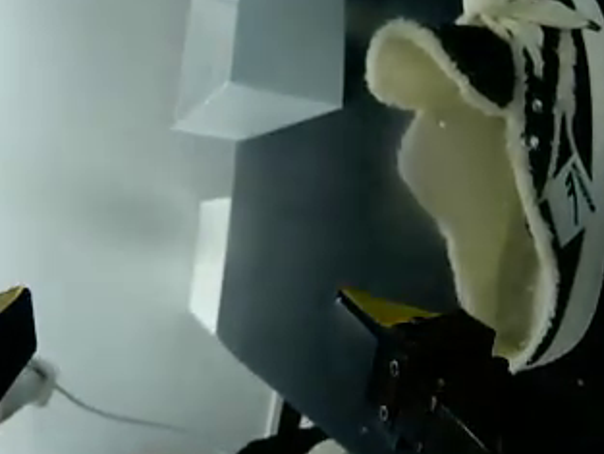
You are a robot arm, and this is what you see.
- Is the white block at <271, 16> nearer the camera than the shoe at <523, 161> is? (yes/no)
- no
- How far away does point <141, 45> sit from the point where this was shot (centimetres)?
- 149.3cm
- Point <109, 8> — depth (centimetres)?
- 141.2cm
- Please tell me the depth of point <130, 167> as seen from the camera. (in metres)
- 1.514m
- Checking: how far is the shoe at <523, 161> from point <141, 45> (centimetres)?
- 170.3cm
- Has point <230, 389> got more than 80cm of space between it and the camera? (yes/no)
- yes
